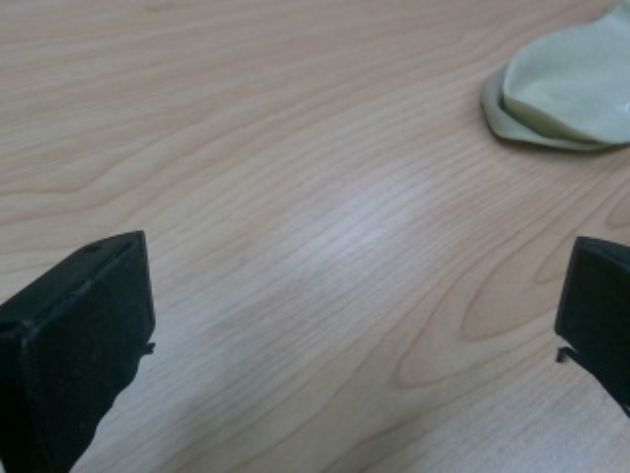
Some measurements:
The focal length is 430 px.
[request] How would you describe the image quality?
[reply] Slightly soft and grainy
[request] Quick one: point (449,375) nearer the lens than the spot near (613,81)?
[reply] yes
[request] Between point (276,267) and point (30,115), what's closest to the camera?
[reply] Point (276,267), by the look of it.
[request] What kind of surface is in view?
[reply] It is a light surface with a wood-grain pattern.
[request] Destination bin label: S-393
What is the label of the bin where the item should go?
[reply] S-393
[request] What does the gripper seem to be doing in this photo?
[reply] It is open and holding nothing, possibly getting ready to pick something up.
